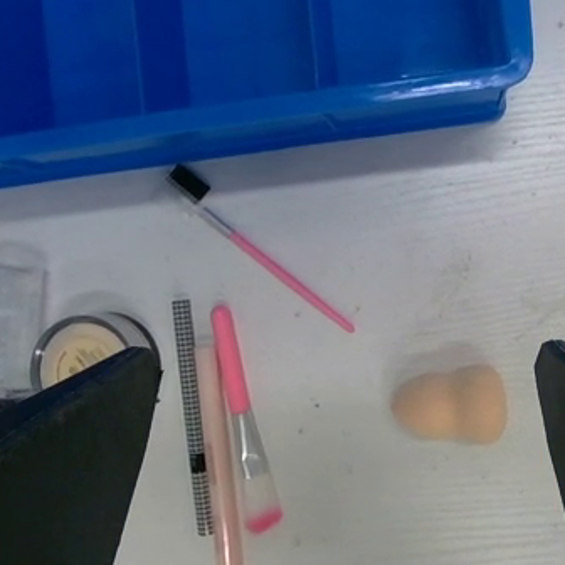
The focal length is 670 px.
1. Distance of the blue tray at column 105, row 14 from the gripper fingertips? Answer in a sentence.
From the fingertips, the distance to the blue tray comes to 12.1 inches.
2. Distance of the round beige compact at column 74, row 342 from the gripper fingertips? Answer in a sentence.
From the fingertips, the distance to the round beige compact at column 74, row 342 comes to 9.8 inches.
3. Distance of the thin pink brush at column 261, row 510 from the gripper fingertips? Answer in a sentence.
From the fingertips, the distance to the thin pink brush at column 261, row 510 comes to 9.5 inches.
